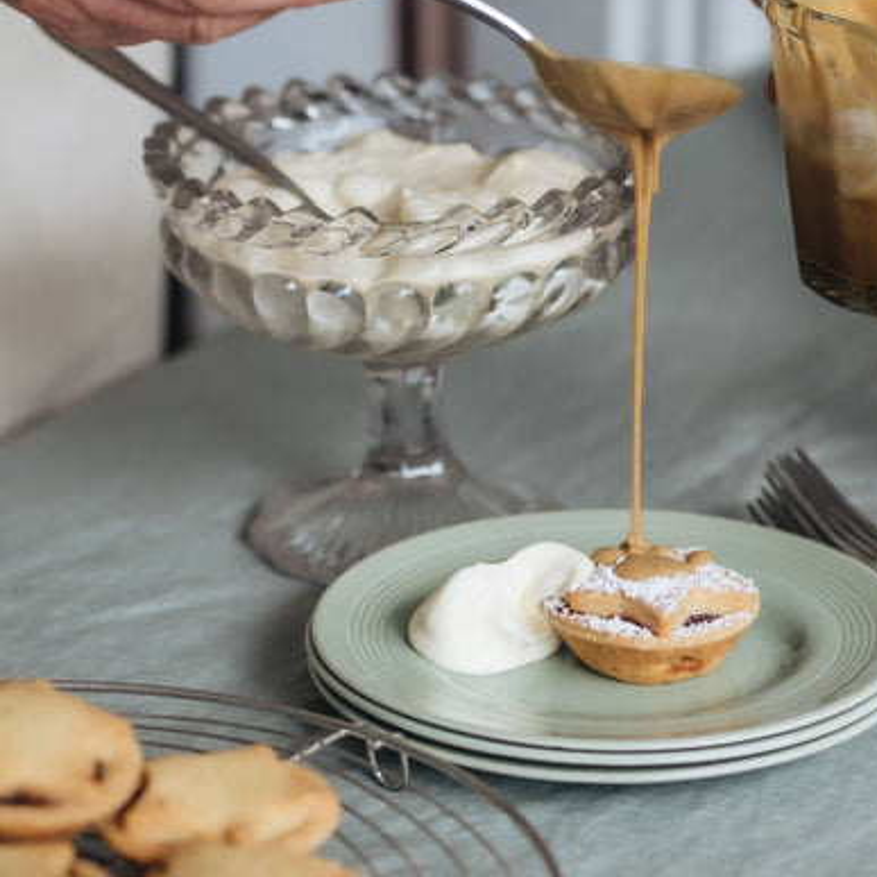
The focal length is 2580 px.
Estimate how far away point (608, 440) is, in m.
1.028
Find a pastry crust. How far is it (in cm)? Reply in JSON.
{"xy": [225, 805], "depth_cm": 64.9}
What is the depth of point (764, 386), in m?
1.087
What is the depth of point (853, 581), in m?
0.809
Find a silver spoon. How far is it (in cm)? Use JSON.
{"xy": [581, 78], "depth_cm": 78.1}
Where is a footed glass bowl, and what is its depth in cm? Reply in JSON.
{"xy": [390, 282], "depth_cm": 85.7}
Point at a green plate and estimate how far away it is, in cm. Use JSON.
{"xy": [592, 753], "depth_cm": 70.9}
